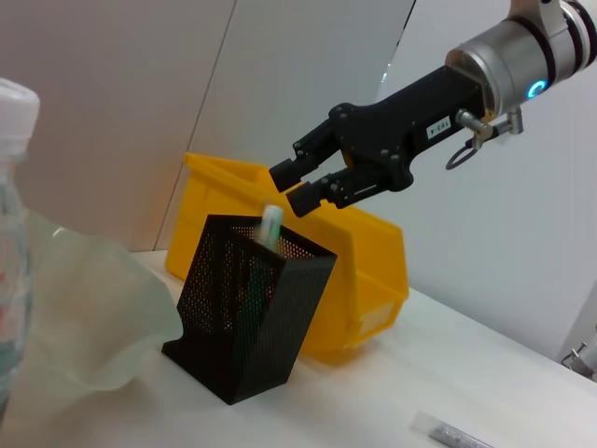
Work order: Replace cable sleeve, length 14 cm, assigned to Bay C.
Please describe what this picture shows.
The picture shows a robotic arm with a black gripper reaching over a white surface towards a black mesh holder, with a yellow plastic bin behind it and translucent items at the left.
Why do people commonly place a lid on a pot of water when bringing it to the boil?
A lid traps heat and steam, so the water boils sooner.
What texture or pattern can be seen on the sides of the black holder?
The sides of the black holder have a perforated, mesh-like pattern.
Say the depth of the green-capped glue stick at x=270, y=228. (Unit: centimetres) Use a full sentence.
The z-distance from the camera to the green-capped glue stick at x=270, y=228 is 42.6 cm.
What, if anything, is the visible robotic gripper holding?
The visible gripper does not appear to be holding anything.
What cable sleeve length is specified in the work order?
14 cm
